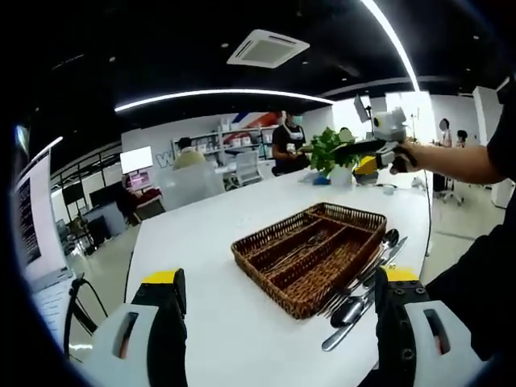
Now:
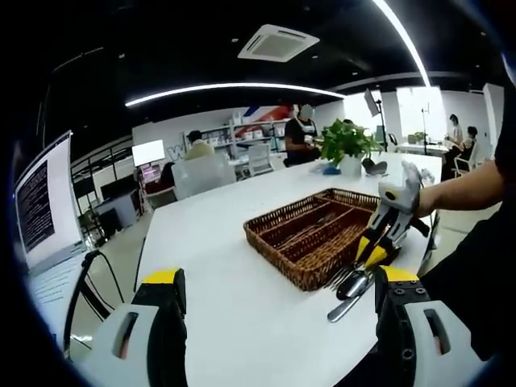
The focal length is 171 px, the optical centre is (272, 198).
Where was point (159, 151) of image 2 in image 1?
[147, 158]
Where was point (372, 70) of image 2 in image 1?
[362, 76]
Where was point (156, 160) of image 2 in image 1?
[144, 167]
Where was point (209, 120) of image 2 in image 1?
[197, 126]
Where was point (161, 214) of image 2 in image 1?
[148, 227]
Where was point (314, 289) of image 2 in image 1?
[308, 316]
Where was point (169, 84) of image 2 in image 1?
[158, 89]
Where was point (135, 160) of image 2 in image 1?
[123, 167]
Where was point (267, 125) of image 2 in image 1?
[255, 131]
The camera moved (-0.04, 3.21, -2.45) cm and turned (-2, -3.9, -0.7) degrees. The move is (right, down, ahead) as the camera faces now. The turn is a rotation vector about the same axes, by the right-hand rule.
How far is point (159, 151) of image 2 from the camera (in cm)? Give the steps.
Same point in image 1: (147, 158)
Lens distortion: too large to triangulate
Depth by eye ≈ 243.2 cm
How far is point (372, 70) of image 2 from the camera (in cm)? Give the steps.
Same point in image 1: (362, 76)
Lens distortion: too large to triangulate
Depth by eye ≈ 281.7 cm
